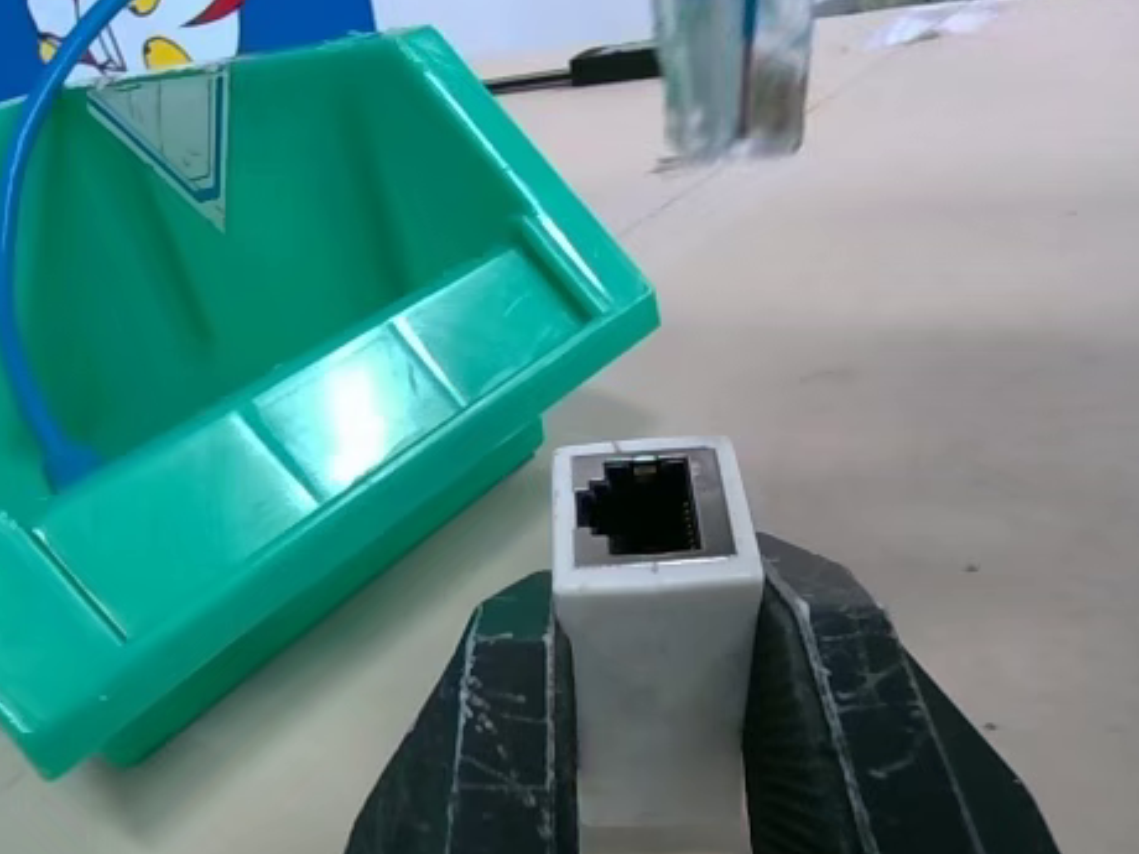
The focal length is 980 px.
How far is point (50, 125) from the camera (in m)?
0.20
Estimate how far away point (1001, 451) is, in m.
0.16
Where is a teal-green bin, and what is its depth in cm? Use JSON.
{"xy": [305, 451], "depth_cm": 14.2}
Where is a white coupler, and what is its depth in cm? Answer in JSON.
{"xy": [654, 644], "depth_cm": 8.6}
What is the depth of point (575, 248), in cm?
17.3
